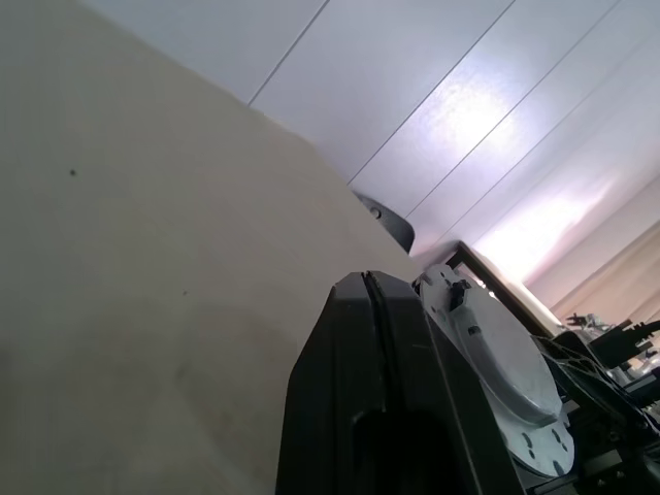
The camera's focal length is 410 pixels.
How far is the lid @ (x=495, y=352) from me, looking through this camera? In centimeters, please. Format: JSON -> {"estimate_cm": 15.6}
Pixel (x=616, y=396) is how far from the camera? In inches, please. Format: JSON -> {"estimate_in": 7.4}
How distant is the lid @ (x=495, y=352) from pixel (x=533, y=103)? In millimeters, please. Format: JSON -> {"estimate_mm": 1214}
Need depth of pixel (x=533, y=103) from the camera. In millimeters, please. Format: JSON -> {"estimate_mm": 1151}
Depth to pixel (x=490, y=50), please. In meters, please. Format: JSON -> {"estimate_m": 0.941}
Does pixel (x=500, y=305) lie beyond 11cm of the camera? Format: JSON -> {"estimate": true}
